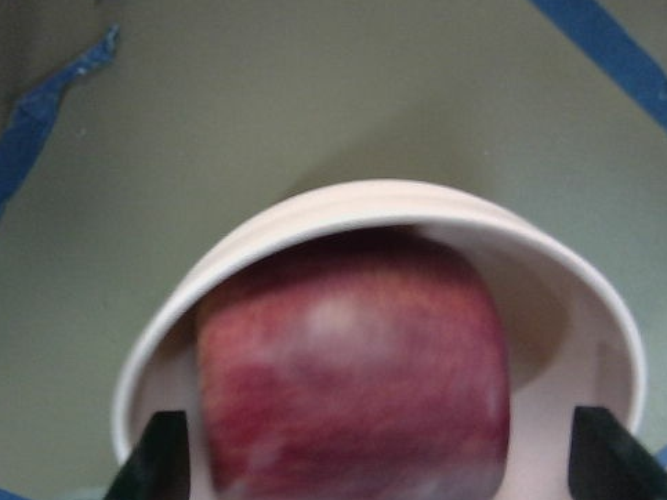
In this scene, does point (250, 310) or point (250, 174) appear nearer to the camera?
point (250, 310)

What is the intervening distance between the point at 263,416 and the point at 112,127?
0.270 feet

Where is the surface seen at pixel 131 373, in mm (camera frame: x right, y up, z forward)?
(-45, -28, 144)

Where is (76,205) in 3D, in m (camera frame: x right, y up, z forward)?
(-0.068, 0.012, 0.172)

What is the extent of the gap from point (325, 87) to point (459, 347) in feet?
0.235

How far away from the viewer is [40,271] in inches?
7.14

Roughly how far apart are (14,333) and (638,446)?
0.554ft

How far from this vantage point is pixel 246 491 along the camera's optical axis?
135 millimetres

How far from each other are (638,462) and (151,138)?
13.1 cm

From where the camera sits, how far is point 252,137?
0.166 meters

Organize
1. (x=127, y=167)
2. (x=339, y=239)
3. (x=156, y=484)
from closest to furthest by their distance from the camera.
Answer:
(x=156, y=484)
(x=339, y=239)
(x=127, y=167)

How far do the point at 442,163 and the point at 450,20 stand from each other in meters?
0.036

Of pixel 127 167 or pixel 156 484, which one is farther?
pixel 127 167

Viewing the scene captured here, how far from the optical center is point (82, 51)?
0.152 m

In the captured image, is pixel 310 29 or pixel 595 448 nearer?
pixel 595 448

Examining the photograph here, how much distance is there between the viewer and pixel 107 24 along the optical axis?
0.491 feet

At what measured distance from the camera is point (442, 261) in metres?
0.144

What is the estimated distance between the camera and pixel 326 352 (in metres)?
0.130

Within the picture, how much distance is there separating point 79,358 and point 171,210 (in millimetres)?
60

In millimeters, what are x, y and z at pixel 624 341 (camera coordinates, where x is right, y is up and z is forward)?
(71, -23, 158)

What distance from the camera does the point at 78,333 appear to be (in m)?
0.193

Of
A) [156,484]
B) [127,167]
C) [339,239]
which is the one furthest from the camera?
[127,167]

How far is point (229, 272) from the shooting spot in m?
0.133
